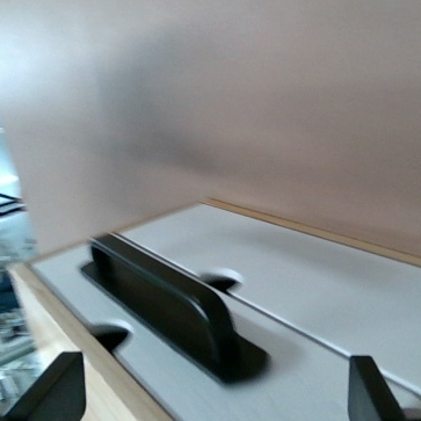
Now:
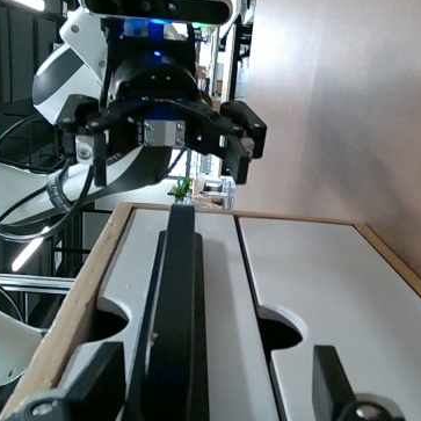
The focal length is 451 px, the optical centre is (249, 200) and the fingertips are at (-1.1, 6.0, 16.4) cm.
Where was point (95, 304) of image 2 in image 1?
[87, 332]
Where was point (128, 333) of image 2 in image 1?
[139, 333]
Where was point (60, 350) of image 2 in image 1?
[109, 360]
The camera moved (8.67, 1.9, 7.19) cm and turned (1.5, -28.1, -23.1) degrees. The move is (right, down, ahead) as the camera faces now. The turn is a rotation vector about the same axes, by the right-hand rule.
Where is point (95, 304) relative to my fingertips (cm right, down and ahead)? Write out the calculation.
Match in image 1: (87, 332)
Lens distortion: small
Without the rotation = (87, 332) rotated by (-1.5, 28.1, 23.1) degrees = (271, 308)
Disparity in x = 271 − 95 = 176 px
Pixels from centre = 271 − 249 = 22 px
Depth = (focal length × move right − pixels from centre × move ahead) ÷ disparity = (451 × 8.67 − 22 × 7.19) ÷ 176 = (3910.17 − 158.18) ÷ 176 = 3751.99 ÷ 176 = 21.3 cm
Right of the camera = (x − centre x) × depth ÷ focal length = (95 − 249) × 21.3 ÷ 451 = -7.3 cm
Down from the camera = (y − centre y) × depth ÷ focal length = (304 − 200) × 21.3 ÷ 451 = 4.9 cm
From the fingertips = (right, down, depth) − fingertips = (-7.3, 4.9, 21.3) − (-1.1, 6.0, 16.4) = (-6.2, -1.1, 4.9) cm
Between the fingers? no
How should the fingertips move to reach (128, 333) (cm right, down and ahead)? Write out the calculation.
Match in image 1: (139, 333)
Lens distortion: small
Without the rotation = (139, 333) rotated by (-1.5, 28.1, 23.1) degrees = (313, 334)
Disparity in x = 313 − 128 = 185 px
Pixels from centre = 313 − 249 = 64 px
Depth = (focal length × move right − pixels from centre × move ahead) ÷ disparity = (451 × 8.67 − 64 × 7.19) ÷ 185 = (3910.17 − 460.16) ÷ 185 = 3450.01 ÷ 185 = 18.6 cm
Right of the camera = (x − centre x) × depth ÷ focal length = (128 − 249) × 18.6 ÷ 451 = -5.0 cm
Down from the camera = (y − centre y) × depth ÷ focal length = (333 − 200) × 18.6 ÷ 451 = 5.5 cm
From the fingertips = (right, down, depth) − fingertips = (-5.0, 5.5, 18.6) − (-1.1, 6.0, 16.4) = (-3.9, -0.5, 2.2) cm
Between the fingers? no
